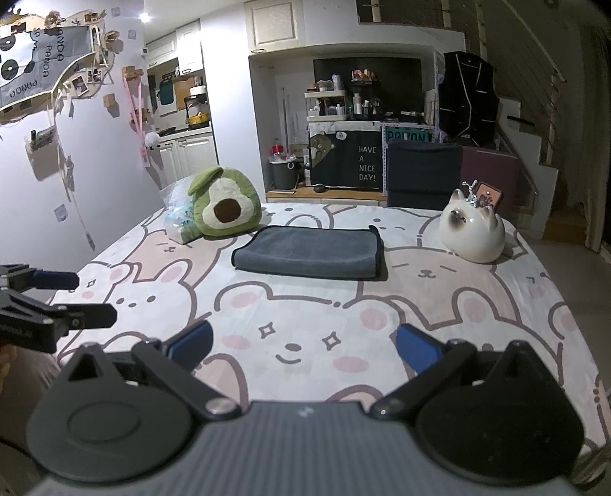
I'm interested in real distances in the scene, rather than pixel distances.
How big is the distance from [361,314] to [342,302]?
0.04 meters

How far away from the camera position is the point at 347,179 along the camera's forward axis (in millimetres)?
2320

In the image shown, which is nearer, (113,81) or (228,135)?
(113,81)

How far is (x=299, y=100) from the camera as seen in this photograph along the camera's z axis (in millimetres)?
2378

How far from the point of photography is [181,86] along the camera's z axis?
98.24 inches

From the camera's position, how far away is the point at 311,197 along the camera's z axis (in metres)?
2.39

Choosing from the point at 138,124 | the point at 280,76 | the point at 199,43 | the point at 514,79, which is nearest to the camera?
the point at 138,124

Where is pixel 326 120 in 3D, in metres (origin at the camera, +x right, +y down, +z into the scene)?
(0.168, -1.123, 2.111)

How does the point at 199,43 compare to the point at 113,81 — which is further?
the point at 199,43

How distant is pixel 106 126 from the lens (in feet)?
2.99

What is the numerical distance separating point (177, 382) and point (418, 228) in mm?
695

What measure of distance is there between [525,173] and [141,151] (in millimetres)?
2647

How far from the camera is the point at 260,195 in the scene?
8.232 feet

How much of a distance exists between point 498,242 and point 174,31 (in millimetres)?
2978

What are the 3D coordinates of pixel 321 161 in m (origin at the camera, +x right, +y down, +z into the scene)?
(0.133, -0.823, 2.309)

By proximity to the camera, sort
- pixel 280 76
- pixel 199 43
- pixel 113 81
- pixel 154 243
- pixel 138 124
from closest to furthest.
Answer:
pixel 154 243
pixel 113 81
pixel 138 124
pixel 199 43
pixel 280 76

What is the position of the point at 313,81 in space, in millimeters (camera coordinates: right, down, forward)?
(74, -1622, 2237)

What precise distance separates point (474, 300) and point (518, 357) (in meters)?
0.44

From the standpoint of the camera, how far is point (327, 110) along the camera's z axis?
2083 millimetres

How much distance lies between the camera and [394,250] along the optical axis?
598 mm

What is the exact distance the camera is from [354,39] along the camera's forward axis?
61.77 inches

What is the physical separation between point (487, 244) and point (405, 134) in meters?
1.76

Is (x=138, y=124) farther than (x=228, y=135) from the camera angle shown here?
No
